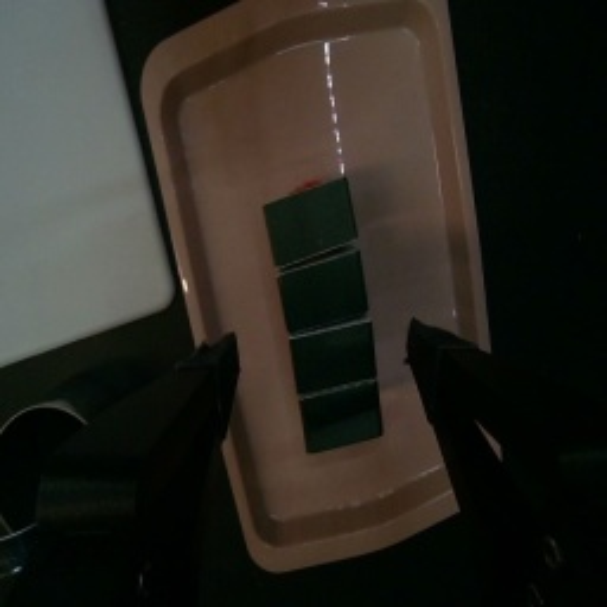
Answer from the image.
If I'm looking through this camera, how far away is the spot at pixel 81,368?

Approximately 202 mm

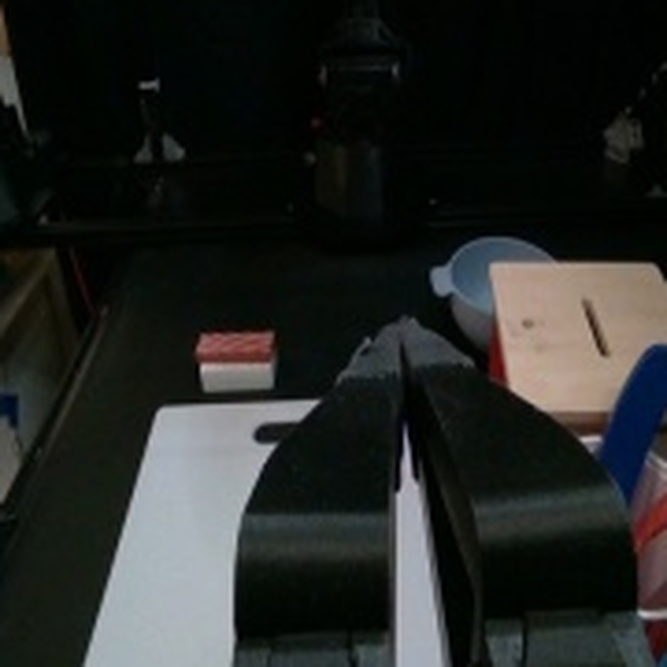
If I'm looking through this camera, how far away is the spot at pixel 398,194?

Approximately 786 mm

